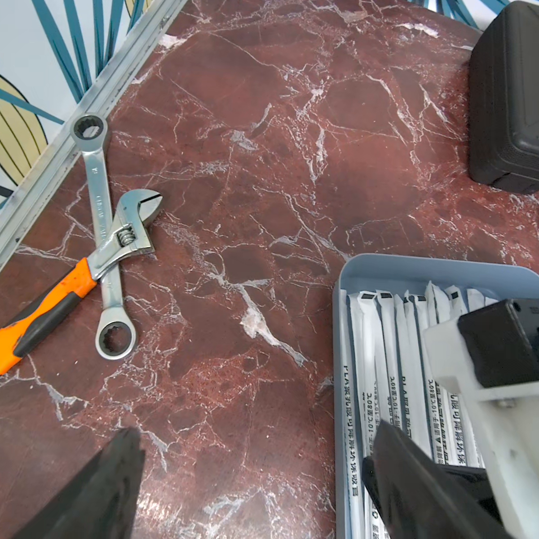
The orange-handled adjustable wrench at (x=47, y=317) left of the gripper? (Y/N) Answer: Y
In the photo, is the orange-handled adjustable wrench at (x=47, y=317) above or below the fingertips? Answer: above
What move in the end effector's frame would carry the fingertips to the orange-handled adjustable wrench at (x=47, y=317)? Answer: left by 0.171 metres; down by 0.057 metres; forward by 0.140 metres
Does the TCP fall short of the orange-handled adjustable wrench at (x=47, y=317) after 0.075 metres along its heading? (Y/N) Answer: Y
